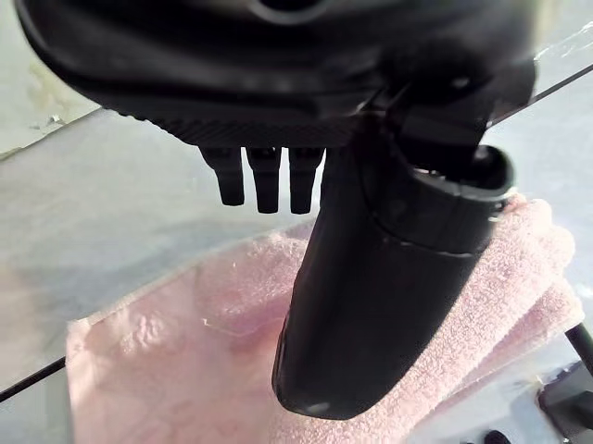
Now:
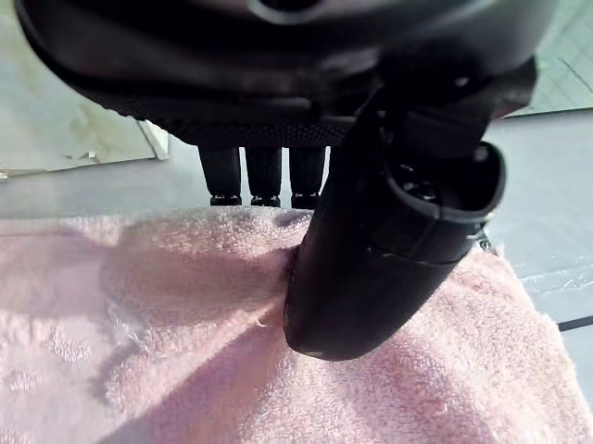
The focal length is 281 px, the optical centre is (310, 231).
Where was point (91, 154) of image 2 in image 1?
[56, 118]
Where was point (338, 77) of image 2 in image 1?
on the gripper
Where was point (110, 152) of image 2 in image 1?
[69, 109]
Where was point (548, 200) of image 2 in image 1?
hidden
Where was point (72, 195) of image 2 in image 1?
[58, 161]
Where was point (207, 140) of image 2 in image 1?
on the gripper
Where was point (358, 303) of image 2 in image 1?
on the gripper
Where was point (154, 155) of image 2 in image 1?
hidden
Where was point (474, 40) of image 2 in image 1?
on the gripper
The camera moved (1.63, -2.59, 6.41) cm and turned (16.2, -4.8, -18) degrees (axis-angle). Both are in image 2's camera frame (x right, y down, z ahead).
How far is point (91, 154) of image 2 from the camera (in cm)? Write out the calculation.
Same point in image 1: (56, 118)
Lens distortion: small
Corrected for the turn = (56, 118) rotated by (-16.2, 4.8, 18) degrees = (144, 149)
Parallax in x = 144 − 91 = 53 px
Pixels from centre = 144 − 310 = -166 px
Depth = (focal length × move right − pixels from centre × move ahead) ÷ parallax = (281 × 1.63 − (-166) × 6.41) ÷ 53 = (458.03 − (-1064.06)) ÷ 53 = 1522.09 ÷ 53 = 28.7 cm
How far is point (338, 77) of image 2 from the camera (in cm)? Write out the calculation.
Same point in image 1: it moves with the camera, so can't triangulate
Depth by eye ≈ 5.2 cm
